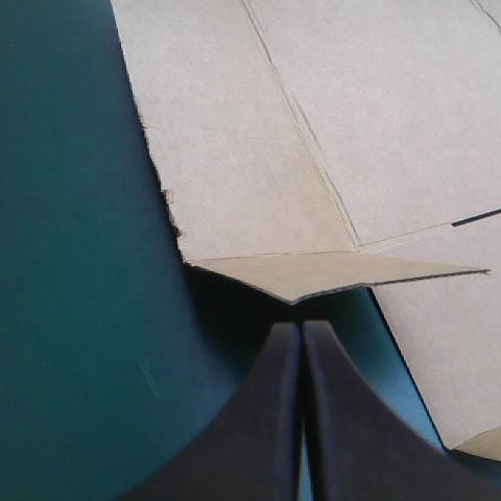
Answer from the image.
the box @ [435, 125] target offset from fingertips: 0.092 metres to the right / 0.013 metres up / 0.237 metres forward
